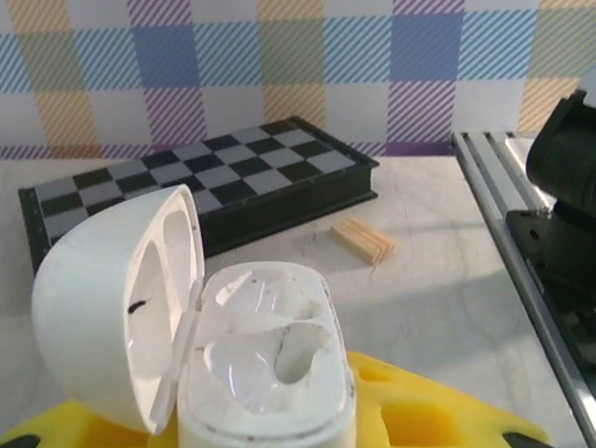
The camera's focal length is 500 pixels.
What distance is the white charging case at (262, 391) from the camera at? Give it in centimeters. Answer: 5.9 cm
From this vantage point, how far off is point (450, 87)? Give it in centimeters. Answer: 67.6 cm
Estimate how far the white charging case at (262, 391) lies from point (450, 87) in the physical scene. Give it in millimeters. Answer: 682 mm
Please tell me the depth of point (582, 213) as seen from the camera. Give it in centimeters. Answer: 38.4 cm
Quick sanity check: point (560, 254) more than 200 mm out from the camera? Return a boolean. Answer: True
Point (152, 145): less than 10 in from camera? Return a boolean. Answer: False
